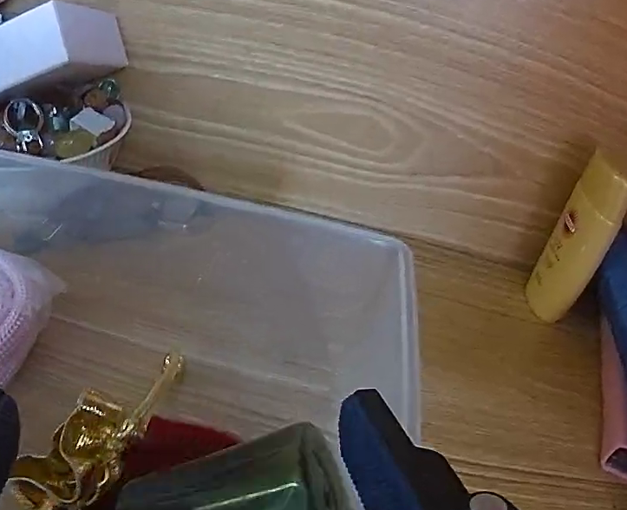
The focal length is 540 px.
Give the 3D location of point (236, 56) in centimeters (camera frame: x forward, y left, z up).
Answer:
(28.7, 4.0, 11.2)

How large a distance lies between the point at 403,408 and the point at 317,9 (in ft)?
0.704

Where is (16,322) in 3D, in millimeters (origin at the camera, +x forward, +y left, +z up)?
(185, 115, -27)

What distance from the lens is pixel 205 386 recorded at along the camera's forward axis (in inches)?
8.48

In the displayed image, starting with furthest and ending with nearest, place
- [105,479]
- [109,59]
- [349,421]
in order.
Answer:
1. [109,59]
2. [105,479]
3. [349,421]

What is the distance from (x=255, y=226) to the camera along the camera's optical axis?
19.8 cm

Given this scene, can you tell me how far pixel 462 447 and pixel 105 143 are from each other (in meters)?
0.225

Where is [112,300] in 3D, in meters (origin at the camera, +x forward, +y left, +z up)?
(0.231, 0.091, -0.021)

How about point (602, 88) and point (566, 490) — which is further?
point (602, 88)

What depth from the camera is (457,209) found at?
32.9 cm

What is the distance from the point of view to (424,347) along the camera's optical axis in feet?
0.879

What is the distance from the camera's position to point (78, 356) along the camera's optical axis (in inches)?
8.18

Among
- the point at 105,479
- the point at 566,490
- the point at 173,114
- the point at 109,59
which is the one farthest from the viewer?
the point at 173,114

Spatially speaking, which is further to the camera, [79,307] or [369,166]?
[369,166]

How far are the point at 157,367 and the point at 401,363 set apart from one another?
0.111 meters

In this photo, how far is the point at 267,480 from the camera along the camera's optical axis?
0.426 feet

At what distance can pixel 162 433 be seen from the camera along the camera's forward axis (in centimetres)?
17.2

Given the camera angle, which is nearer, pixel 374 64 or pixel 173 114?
pixel 374 64

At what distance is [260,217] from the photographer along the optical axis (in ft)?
0.642

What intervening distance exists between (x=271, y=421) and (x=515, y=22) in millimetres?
238

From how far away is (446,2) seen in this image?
0.850ft

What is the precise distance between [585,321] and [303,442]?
0.253 metres

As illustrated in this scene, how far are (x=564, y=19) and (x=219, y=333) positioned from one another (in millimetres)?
247
